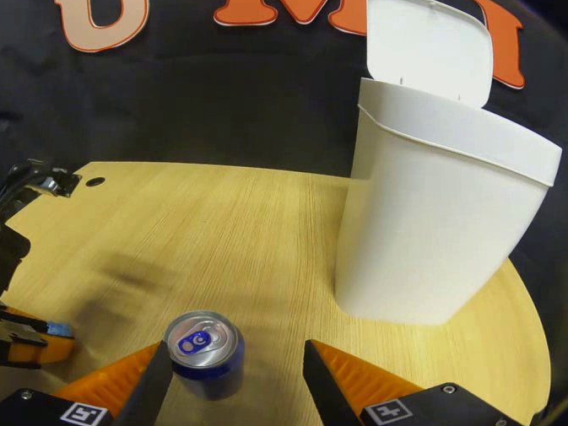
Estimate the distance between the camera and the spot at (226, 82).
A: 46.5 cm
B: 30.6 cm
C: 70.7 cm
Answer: A: 46.5 cm
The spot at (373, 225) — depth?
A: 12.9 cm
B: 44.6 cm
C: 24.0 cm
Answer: C: 24.0 cm
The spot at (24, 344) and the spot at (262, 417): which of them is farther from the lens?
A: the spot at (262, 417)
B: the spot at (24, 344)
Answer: A: the spot at (262, 417)
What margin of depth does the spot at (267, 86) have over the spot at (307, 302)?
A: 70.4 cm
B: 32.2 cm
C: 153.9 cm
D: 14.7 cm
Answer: D: 14.7 cm
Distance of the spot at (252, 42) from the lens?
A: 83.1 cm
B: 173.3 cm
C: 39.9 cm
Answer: C: 39.9 cm
